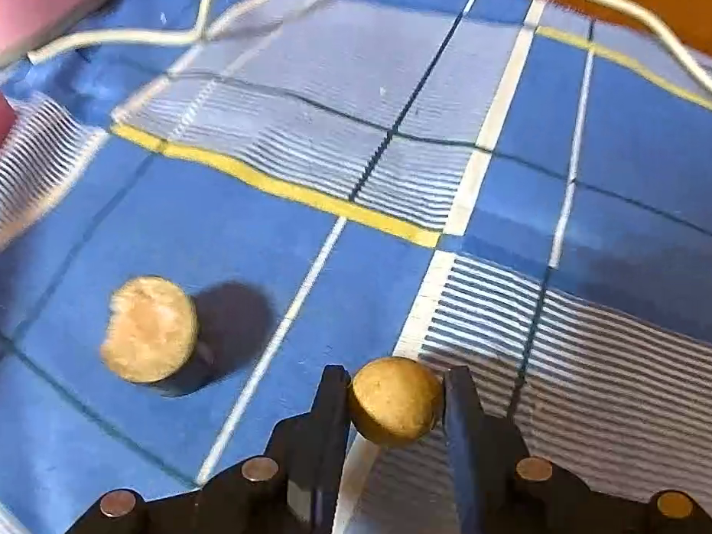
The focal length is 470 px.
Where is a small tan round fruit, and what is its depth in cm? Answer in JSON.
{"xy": [396, 402], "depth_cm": 10.7}
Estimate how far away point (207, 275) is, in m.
0.16
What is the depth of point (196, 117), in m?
0.20
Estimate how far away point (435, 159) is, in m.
0.19
